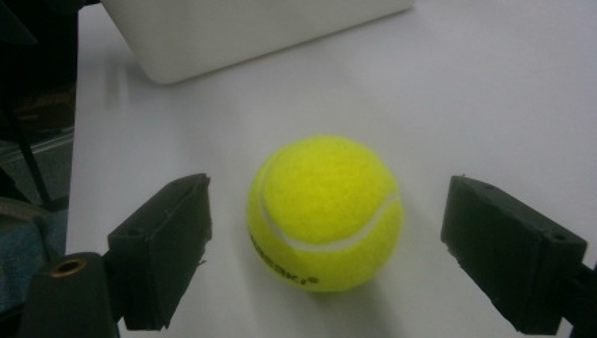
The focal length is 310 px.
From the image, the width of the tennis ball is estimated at 59 mm.
